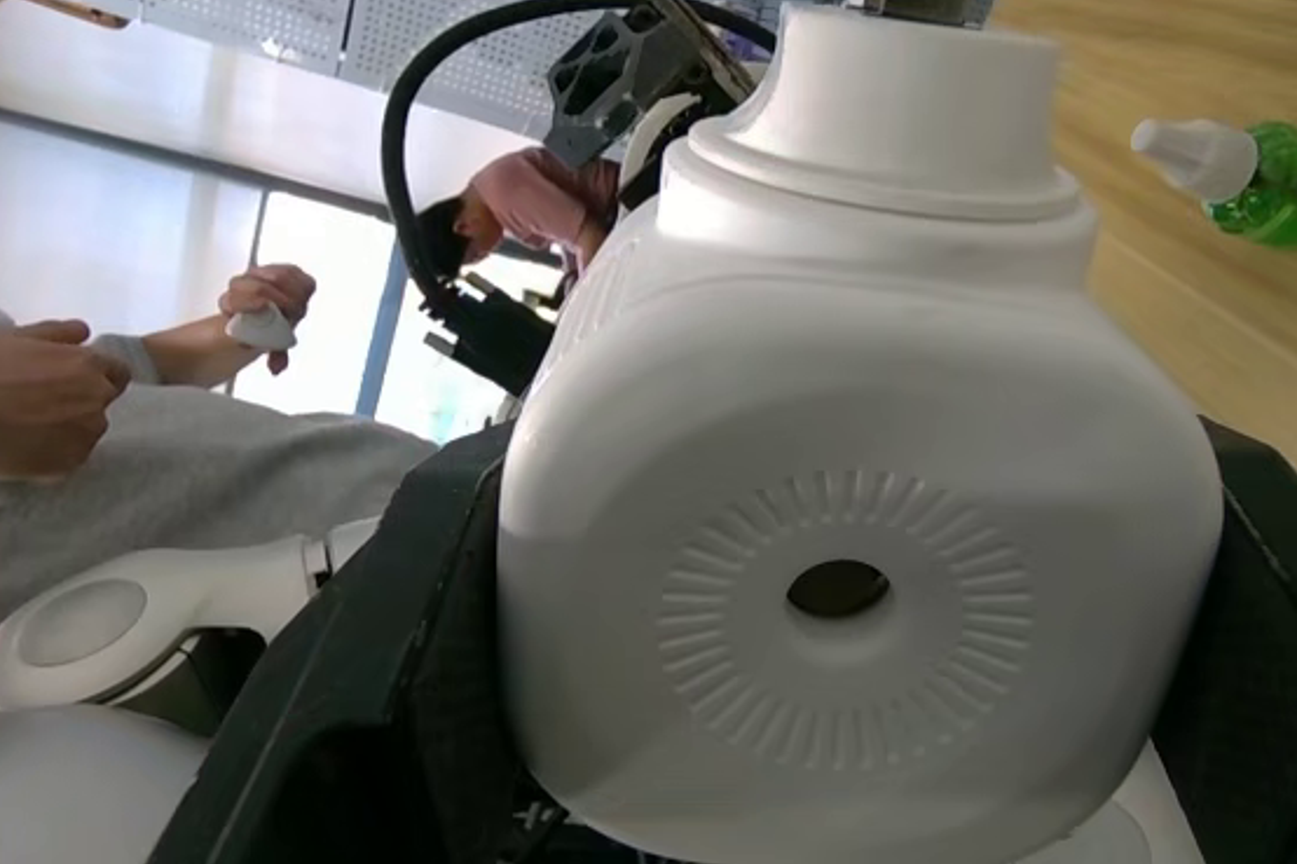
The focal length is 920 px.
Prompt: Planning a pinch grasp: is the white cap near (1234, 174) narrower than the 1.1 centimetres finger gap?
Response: No.

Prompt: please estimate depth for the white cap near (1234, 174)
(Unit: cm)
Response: Approximately 31.3 centimetres.

